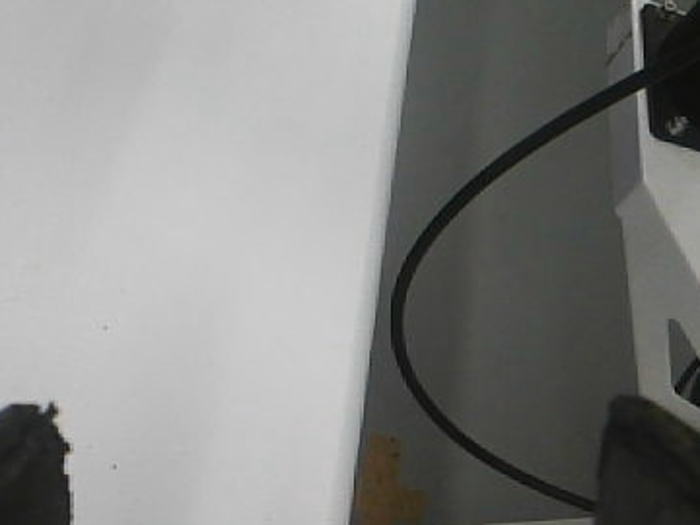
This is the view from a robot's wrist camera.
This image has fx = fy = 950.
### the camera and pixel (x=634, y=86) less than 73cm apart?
yes

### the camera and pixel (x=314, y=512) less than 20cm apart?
no

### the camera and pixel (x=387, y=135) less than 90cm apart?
yes

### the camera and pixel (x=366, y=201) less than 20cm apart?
no

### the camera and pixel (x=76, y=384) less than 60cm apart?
yes

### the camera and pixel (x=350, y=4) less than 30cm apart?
no

